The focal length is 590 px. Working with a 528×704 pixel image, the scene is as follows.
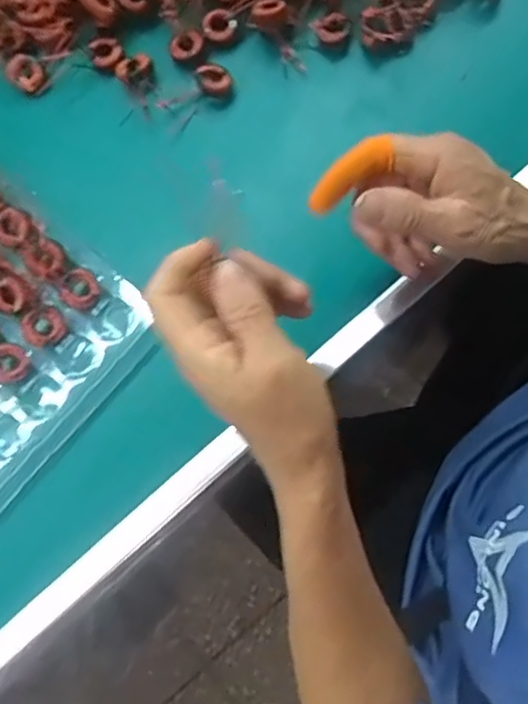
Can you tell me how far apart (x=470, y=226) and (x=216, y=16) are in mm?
271

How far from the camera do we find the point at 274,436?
0.289 m

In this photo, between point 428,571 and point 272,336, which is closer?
point 272,336

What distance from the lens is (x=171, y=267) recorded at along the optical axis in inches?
11.62

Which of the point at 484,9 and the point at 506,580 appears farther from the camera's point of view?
the point at 484,9

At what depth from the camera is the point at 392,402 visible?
3.561 ft

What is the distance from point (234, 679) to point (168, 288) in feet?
3.152

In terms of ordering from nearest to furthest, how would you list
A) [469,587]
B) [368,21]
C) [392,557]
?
[469,587] → [368,21] → [392,557]

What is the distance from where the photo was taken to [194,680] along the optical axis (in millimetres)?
1061

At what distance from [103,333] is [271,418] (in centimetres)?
17.4

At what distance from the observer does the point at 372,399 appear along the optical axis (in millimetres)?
1098

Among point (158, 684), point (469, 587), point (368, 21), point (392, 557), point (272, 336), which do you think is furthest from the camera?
point (158, 684)

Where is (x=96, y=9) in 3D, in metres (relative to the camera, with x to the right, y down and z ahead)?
(-0.122, -0.253, 0.433)

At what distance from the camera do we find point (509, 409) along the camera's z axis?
1.633 feet

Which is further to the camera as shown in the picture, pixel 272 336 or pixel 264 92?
pixel 264 92

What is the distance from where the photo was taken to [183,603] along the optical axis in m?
1.067

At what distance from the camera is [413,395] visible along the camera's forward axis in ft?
3.480

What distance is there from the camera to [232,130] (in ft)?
1.458

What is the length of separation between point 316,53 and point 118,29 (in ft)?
0.510

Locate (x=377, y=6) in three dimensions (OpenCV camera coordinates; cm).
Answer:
(8.3, -25.2, 40.8)

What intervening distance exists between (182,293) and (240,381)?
2.11 inches

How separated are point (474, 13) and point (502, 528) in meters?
0.382

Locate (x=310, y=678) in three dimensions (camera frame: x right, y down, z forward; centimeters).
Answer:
(2.7, 17.7, 33.8)
